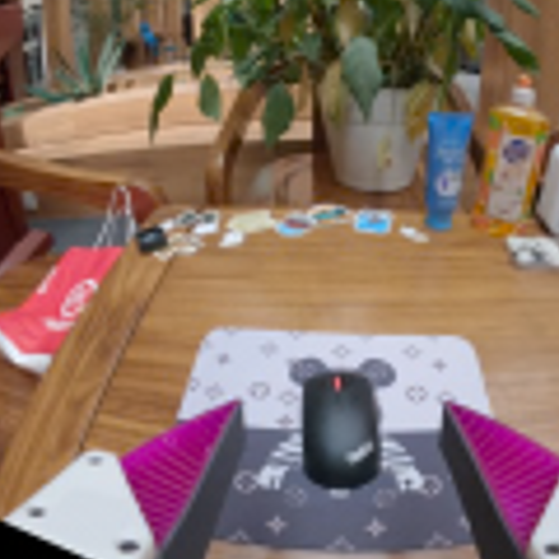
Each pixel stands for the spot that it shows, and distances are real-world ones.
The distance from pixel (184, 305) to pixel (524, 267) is 40.7 cm.
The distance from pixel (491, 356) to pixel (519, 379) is 3.7 cm.
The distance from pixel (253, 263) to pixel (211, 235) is 9.5 cm.
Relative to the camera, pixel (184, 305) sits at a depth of 43.5 cm.
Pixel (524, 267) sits 44.1 cm from the camera.
